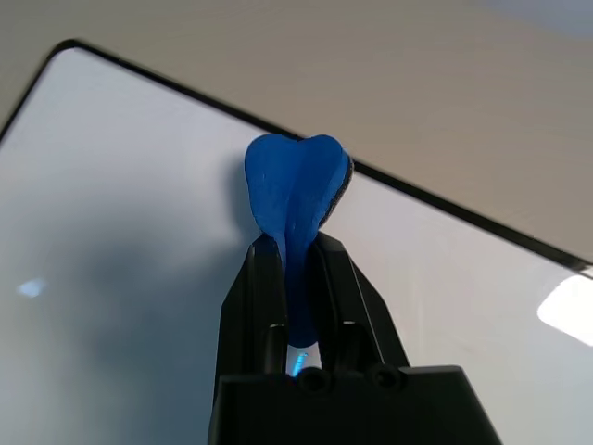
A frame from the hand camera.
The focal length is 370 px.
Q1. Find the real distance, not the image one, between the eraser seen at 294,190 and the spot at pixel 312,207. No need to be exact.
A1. 1 centimetre.

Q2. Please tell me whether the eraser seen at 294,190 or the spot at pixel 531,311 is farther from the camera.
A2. The spot at pixel 531,311.

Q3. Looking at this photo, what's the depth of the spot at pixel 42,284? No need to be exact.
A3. 18 centimetres.

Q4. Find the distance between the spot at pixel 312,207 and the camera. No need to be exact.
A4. 13 centimetres.

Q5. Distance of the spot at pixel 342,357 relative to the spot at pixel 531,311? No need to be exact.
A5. 13 centimetres.

